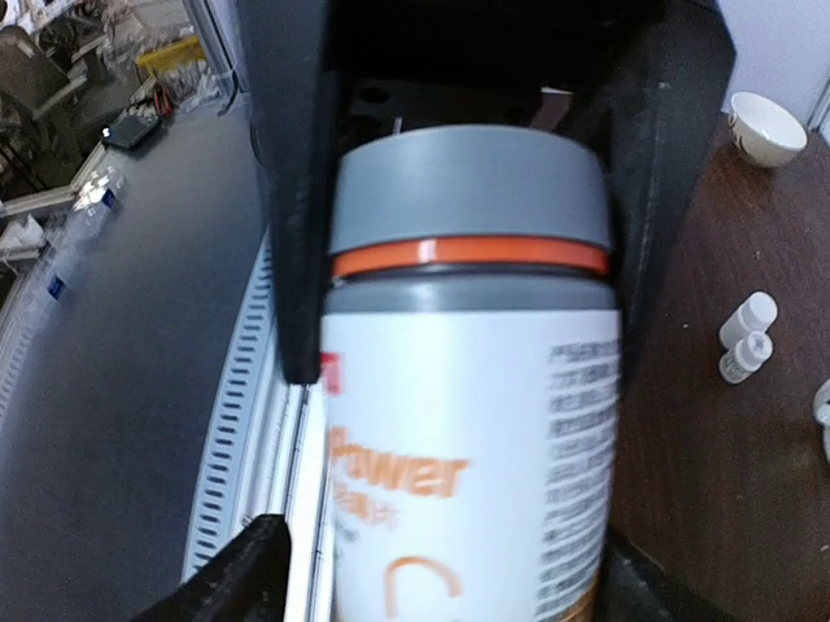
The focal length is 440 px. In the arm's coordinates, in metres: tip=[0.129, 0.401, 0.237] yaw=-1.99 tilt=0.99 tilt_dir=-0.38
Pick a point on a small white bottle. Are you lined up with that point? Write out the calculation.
Small white bottle: at (745, 359)
Going straight down, the gripper lands at: (428, 543)
Error right in the picture ≈ 0.250 m
Error up in the picture ≈ 0.116 m
Picture right, in the arm's axes = (cos(yaw), sin(yaw)) = (cos(-1.99), sin(-1.99)) = (-0.407, -0.913)
Picture up, in the arm's axes = (-sin(yaw), cos(yaw)) = (0.913, -0.407)
Move = error right × picture right + error up × picture up = 0.250 × (-0.407, -0.913) + 0.116 × (0.913, -0.407) = (0.004, -0.275) m
Goal = tip + move = (0.129, 0.401) + (0.004, -0.275) = (0.133, 0.126) m
Distance to move = √(0.004² + (-0.275)²) = 0.275 m
Lined up (within 0.02 m)? 0.275 ≥ 0.02, so no
